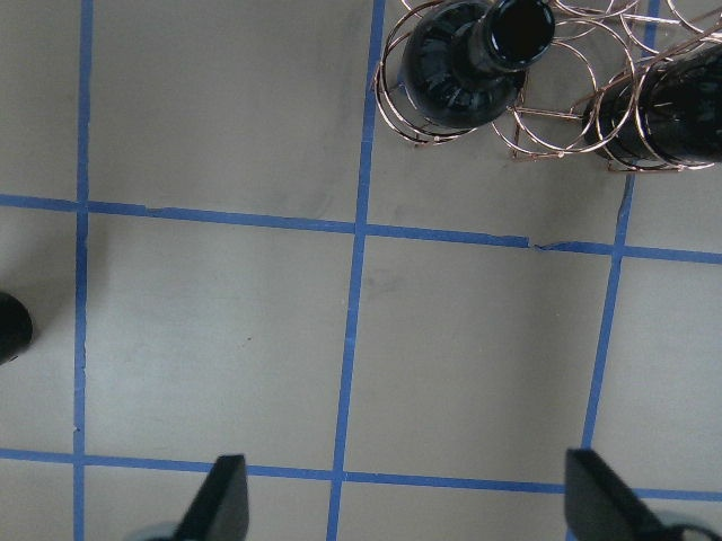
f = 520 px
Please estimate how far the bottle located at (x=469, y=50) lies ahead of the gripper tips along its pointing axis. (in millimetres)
Estimated 91 mm.

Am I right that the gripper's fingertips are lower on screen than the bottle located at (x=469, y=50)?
Yes.

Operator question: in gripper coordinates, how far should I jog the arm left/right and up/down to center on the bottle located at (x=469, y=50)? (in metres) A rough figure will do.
Go 0.04 m right and 0.15 m up.

